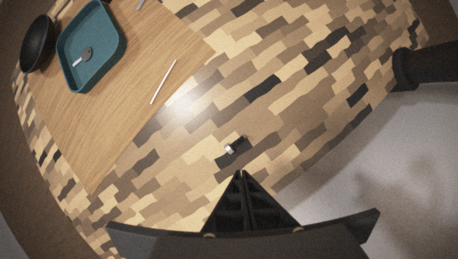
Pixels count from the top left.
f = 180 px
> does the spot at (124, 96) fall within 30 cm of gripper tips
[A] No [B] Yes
B
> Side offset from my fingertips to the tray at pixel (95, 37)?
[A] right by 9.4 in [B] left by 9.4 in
B
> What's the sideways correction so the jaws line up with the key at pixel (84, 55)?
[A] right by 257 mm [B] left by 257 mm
B
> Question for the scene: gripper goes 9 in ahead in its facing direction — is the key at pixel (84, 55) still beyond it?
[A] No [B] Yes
A
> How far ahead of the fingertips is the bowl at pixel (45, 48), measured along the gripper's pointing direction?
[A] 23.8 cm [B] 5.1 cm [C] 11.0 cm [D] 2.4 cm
C
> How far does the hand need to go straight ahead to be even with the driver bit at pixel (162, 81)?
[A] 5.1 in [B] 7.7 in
A
